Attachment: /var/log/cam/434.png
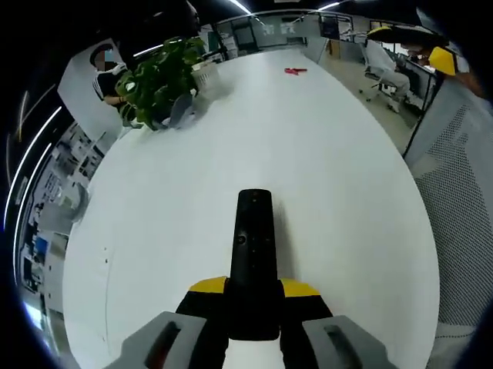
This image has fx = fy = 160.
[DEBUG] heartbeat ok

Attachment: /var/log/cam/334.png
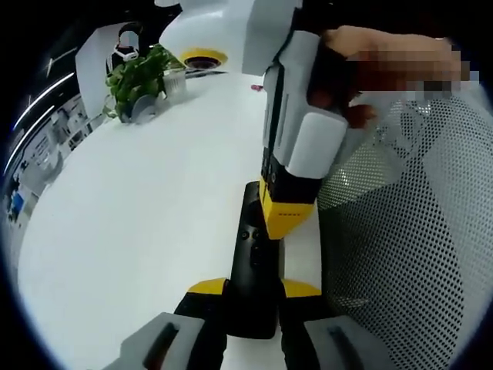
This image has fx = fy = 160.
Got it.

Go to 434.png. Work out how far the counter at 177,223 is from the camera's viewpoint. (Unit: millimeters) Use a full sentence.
The z-distance from the camera to the counter at 177,223 is 232 millimetres.

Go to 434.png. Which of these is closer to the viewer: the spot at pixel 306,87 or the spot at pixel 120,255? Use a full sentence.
For the spot at pixel 306,87 versus the spot at pixel 120,255, closer to the camera is the spot at pixel 120,255.

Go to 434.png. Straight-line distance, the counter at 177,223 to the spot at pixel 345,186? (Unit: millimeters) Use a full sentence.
From the counter at 177,223 to the spot at pixel 345,186 it is 253 millimetres.

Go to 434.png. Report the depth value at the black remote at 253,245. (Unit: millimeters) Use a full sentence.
The range from the camera to the black remote at 253,245 is 123 millimetres.

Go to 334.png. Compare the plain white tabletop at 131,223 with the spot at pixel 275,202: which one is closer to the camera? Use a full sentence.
The plain white tabletop at 131,223 and the spot at pixel 275,202 differ in depth, and the closer of them is the spot at pixel 275,202.

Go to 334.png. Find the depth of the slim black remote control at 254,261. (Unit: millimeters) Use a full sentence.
The depth at the slim black remote control at 254,261 is 113 millimetres.

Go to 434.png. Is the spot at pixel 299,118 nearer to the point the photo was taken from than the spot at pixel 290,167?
No

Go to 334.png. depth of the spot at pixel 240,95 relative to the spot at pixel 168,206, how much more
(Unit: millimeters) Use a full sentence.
Along the depth axis, the spot at pixel 240,95 lies beyond the spot at pixel 168,206 by 314 millimetres.

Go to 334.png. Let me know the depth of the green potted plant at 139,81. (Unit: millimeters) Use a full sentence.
The range from the camera to the green potted plant at 139,81 is 352 millimetres.

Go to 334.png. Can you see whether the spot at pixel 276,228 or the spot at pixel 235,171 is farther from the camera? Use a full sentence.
Of the spot at pixel 276,228 and the spot at pixel 235,171, the camera is farther from the spot at pixel 235,171.

